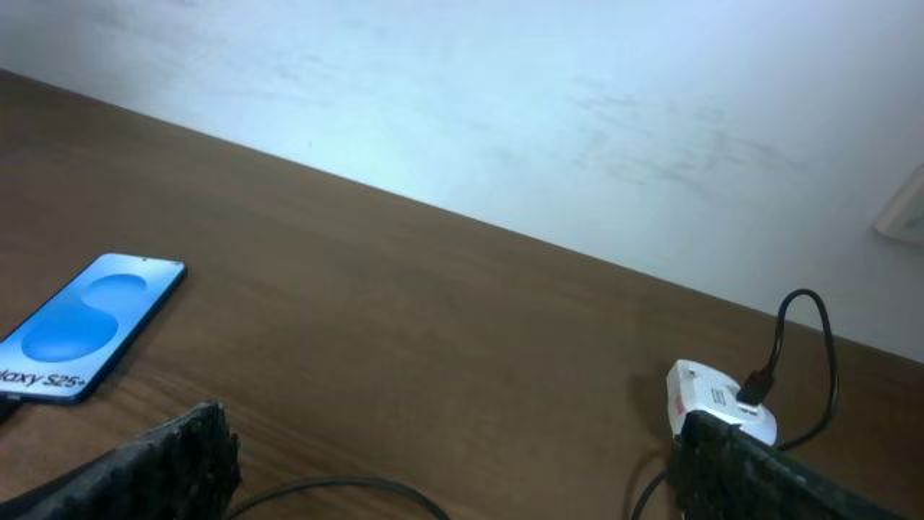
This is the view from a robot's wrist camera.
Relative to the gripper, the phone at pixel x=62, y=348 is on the left.
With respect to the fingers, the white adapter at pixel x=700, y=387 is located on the right.
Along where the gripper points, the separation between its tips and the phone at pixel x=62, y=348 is 20 cm.
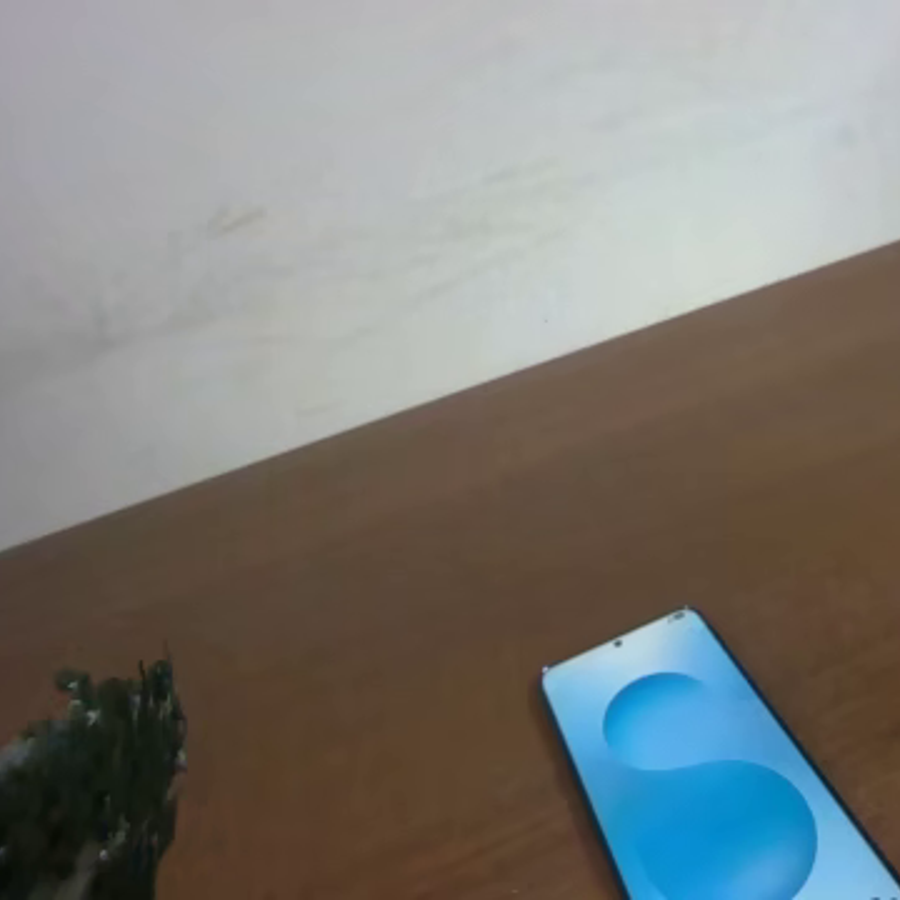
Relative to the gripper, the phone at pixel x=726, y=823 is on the right.
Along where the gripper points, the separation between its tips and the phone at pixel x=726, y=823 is 12 cm.
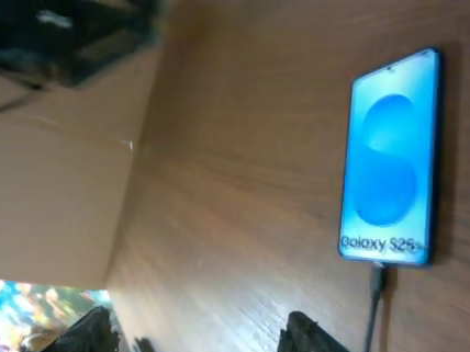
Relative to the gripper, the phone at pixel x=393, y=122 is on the right.
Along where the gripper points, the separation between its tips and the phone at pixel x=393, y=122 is 20 cm.
